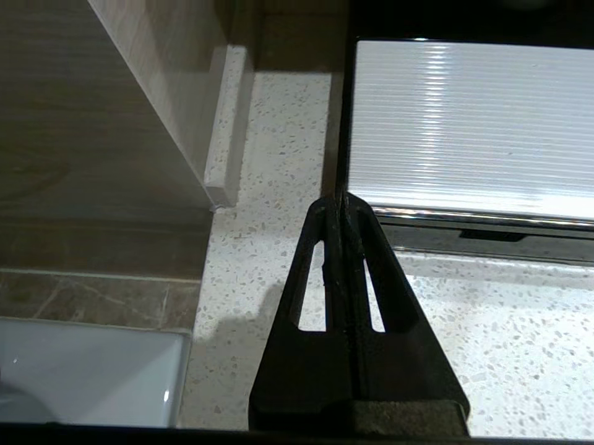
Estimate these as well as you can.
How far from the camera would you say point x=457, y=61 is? 0.333m
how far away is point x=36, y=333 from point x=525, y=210 0.620m
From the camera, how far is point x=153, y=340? 0.541m
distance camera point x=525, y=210 0.268m
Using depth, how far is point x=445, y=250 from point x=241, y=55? 0.252m
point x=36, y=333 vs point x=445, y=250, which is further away point x=36, y=333
